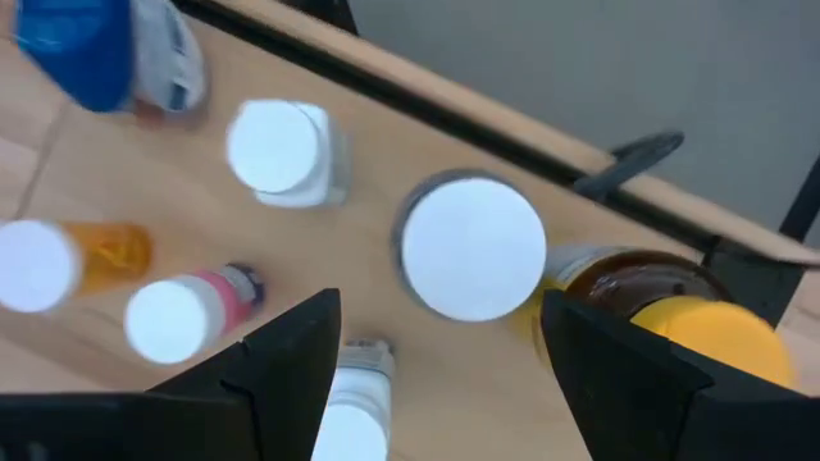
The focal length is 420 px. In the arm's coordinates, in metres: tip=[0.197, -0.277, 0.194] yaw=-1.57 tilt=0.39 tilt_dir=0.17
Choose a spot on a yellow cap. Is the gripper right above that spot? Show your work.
Yellow cap: pixel (713, 327)
Spot straight below the gripper: (443, 289)
Error right in the picture ≈ 0.080 m
Error up in the picture ≈ -0.009 m
Picture right, in the arm's axes = (cos(yaw), sin(yaw)) = (cos(-1.57), sin(-1.57)) = (0.001, -1.000)
Picture up, in the arm's axes = (-sin(yaw), cos(yaw)) = (1.000, 0.001)
Move = error right × picture right + error up × picture up = 0.080 × (0.001, -1.000) + (-0.009) × (1.000, 0.001) = (-0.009, -0.080) m
New position = tip + move = (0.197, -0.277) + (-0.009, -0.080) = (0.188, -0.357) m
Distance to move = √((-0.009)² + (-0.080)²) = 0.081 m
Lined up (within 0.02 m)? 0.081 ≥ 0.02, so no
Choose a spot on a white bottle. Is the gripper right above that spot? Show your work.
White bottle: pixel (288, 160)
Spot straight below the gripper: (443, 289)
Error right in the picture ≈ -0.065 m
Error up in the picture ≈ 0.051 m
Picture right, in the arm's axes = (cos(yaw), sin(yaw)) = (cos(-1.57), sin(-1.57)) = (0.001, -1.000)
Picture up, in the arm's axes = (-sin(yaw), cos(yaw)) = (1.000, 0.001)
Move = error right × picture right + error up × picture up = -0.065 × (0.001, -1.000) + 0.051 × (1.000, 0.001) = (0.051, 0.065) m
New position = tip + move = (0.197, -0.277) + (0.051, 0.065) = (0.248, -0.212) m
Distance to move = √(0.051² + 0.065²) = 0.083 m
Lined up (within 0.02 m)? 0.083 ≥ 0.02, so no
